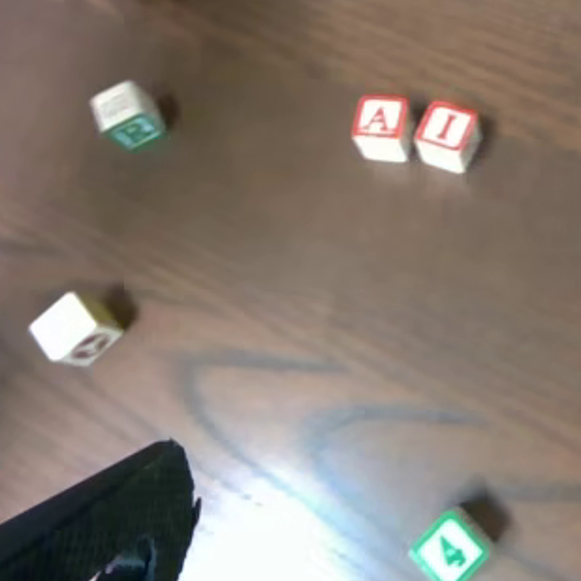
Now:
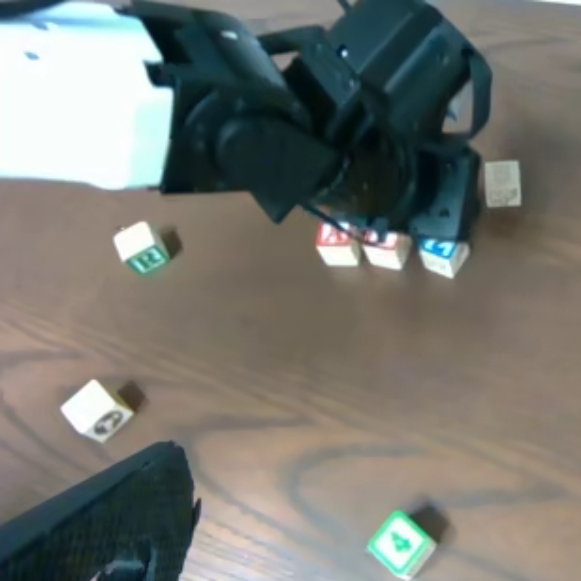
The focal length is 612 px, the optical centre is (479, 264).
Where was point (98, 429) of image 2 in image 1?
[79, 354]
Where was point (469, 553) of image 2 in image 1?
[534, 561]
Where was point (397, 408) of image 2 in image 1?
[451, 364]
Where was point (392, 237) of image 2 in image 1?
[457, 134]
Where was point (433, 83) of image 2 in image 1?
out of view
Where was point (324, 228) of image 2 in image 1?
[364, 112]
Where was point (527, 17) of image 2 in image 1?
out of view
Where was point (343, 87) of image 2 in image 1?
out of view
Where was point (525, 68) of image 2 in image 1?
out of view
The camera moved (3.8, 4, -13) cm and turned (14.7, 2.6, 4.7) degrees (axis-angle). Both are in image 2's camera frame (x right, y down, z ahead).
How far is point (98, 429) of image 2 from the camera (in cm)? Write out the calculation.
Same point in image 1: (79, 354)
Lens distortion: small
With the camera's turn undone = (79, 354) rotated by (-14.7, -2.6, -4.7) degrees = (18, 570)
Shift in y = 570 − 429 = 141 px
Pixels from centre = 570 − 264 = 306 px
Depth = (focal length × move down − pixels from centre × move ahead) ÷ shift = (612 × 4 − 306 × (-13)) ÷ 141 = (2448 − (-3978)) ÷ 141 = 6426 ÷ 141 = 45.6 cm
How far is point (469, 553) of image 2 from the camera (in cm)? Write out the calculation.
Same point in image 1: (534, 561)
Lens distortion: small
With the camera's turn undone = (534, 561) rotated by (-14.7, -2.6, -4.7) degrees = (549, 780)
Shift in y = 780 − 553 = 227 px
Pixels from centre = 780 − 264 = 516 px
Depth = (focal length × move down − pixels from centre × move ahead) ÷ shift = (612 × 4 − 516 × (-13)) ÷ 227 = (2448 − (-6708)) ÷ 227 = 9156 ÷ 227 = 40.3 cm
